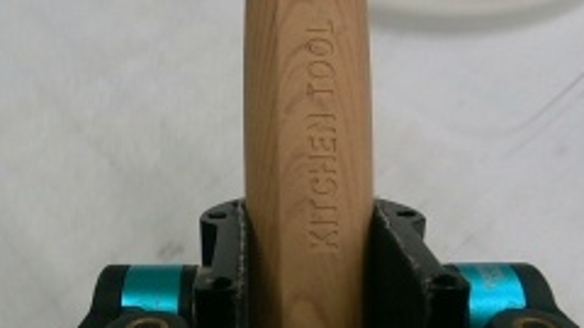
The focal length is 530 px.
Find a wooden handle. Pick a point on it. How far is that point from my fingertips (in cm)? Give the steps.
Where the fingertips would meet: pixel (294, 256), depth ≈ 11.2 cm
Wooden handle: pixel (310, 178), depth ≈ 8.6 cm
Ahead = object depth − fingertip depth = 8.6 − 11.2 = -2.6 cm
Right of the fingertips ≈ 0.1 cm
Down from the fingertips ≈ -1.4 cm
Total distance = √(ahead² + right² + down²) = √((-2.6)² + 0.1² + (-1.4)²) = 3.0 cm
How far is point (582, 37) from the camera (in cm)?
22.9
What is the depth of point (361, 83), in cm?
8.9
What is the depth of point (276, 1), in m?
0.088
